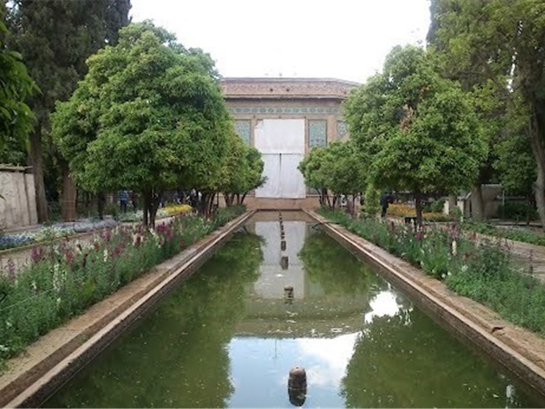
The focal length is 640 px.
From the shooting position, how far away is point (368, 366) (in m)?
7.02

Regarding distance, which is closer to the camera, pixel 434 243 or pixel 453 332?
pixel 453 332

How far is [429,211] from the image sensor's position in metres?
32.5

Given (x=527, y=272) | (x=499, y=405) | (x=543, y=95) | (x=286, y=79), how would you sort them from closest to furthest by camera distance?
(x=499, y=405) → (x=527, y=272) → (x=543, y=95) → (x=286, y=79)

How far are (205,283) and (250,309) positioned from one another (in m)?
2.89

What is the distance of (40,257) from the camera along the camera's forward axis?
8834mm

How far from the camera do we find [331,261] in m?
17.2

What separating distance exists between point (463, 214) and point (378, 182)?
618 inches

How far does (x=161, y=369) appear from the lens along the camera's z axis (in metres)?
6.75

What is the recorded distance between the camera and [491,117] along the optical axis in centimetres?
1777

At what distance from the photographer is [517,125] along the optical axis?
1613cm

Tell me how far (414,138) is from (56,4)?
45.0 feet

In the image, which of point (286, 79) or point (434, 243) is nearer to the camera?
point (434, 243)

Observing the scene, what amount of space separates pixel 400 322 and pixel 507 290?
1.76m

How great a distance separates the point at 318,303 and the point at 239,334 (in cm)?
254

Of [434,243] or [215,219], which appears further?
[215,219]

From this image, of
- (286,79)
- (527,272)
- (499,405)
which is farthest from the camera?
(286,79)

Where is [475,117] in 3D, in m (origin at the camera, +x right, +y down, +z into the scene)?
(4.40, -1.89, 13.77)

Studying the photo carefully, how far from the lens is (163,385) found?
620cm

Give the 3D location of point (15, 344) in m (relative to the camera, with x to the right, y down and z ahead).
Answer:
(-2.35, 1.27, 5.82)

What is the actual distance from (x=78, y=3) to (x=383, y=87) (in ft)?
40.6

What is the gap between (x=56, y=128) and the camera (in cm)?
1381

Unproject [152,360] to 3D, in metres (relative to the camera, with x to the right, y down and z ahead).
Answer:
(-1.34, 1.74, 7.12)
